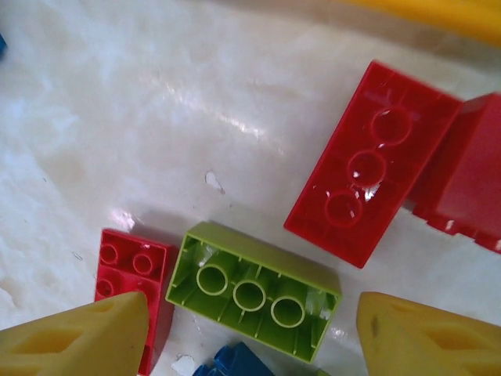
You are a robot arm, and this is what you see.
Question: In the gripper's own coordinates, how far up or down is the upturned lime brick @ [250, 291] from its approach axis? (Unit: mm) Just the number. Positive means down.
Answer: +22

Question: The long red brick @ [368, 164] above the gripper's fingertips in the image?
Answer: Yes.

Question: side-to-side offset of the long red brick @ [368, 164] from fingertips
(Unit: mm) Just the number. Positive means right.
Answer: +40

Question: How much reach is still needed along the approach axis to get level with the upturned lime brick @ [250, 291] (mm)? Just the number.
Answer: 30

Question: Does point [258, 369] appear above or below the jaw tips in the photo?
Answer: Below.

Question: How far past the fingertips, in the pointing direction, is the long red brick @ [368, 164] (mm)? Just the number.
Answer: 30

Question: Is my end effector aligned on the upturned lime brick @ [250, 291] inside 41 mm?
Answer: Yes.

